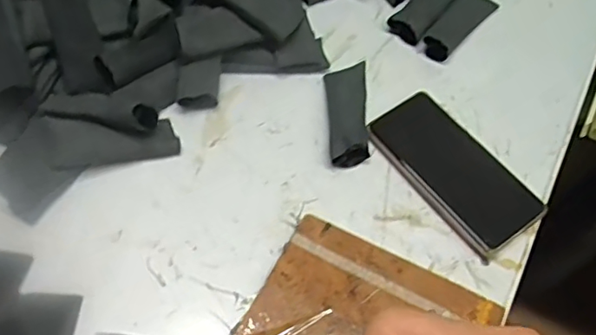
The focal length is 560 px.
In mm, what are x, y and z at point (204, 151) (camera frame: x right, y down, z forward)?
(-85, -14, 509)

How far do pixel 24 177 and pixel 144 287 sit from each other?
5.86 inches

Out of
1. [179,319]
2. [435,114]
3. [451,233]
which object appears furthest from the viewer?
[435,114]

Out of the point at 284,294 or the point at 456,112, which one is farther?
the point at 456,112

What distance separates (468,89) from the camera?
55.0 cm

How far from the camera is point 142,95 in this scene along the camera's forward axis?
507mm

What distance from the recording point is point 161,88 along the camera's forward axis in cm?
51.3

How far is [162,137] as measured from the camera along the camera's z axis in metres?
0.500

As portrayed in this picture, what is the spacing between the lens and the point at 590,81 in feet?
1.828

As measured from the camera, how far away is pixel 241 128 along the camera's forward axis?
524 mm

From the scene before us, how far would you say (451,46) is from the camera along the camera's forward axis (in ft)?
1.835

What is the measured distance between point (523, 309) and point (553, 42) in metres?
0.642

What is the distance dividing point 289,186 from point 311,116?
7.6 cm

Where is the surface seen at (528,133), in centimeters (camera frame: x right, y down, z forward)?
(21.8, -3.1, 52.4)

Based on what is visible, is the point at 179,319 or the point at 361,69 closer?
the point at 179,319

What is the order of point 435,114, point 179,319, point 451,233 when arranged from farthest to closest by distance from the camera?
point 435,114
point 451,233
point 179,319

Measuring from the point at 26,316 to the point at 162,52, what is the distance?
0.255 metres

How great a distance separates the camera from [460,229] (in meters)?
0.466

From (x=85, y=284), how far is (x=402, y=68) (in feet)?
1.167

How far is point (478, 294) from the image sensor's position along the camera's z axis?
17.10 inches

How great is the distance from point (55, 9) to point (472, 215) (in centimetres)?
40.4

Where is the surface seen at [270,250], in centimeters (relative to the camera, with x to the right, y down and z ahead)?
(-2.3, 7.0, 45.8)

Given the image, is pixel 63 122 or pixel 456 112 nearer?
pixel 63 122
